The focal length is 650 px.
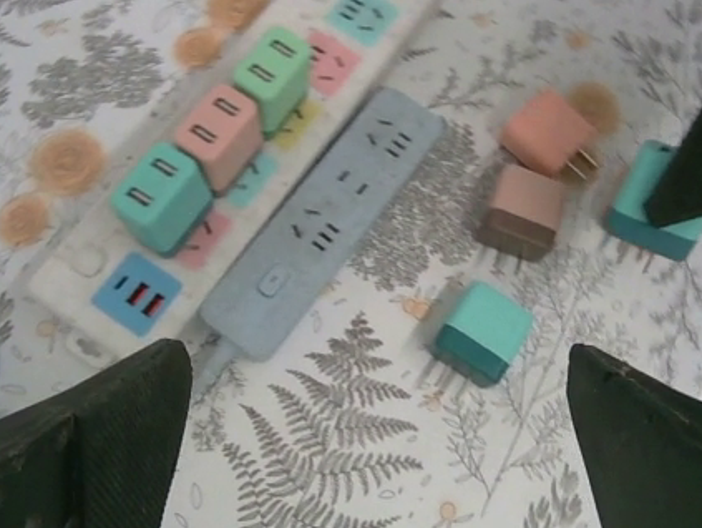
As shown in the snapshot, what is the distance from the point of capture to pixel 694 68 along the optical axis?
43.8 cm

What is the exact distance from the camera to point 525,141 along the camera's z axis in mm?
384

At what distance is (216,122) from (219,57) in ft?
0.382

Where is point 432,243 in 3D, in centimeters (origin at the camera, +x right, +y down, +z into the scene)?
(4.9, -1.2, 38.6)

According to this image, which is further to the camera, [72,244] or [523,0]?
[523,0]

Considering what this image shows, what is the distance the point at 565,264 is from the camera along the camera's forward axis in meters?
0.389

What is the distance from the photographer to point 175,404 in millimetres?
141

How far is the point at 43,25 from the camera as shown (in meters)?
0.409

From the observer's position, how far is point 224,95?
31.9cm

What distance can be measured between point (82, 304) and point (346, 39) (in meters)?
0.211

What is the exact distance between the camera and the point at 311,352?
36.2 cm

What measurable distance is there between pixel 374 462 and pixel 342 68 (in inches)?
8.79

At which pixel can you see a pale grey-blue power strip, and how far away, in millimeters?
(329,223), 355 millimeters

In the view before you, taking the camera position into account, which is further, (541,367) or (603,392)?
(541,367)

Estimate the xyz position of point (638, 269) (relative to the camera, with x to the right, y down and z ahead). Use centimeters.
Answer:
(17.6, 0.4, 39.1)

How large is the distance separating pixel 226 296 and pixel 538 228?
0.177 meters

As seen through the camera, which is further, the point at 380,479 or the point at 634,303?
the point at 634,303

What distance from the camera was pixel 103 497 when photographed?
0.105 m
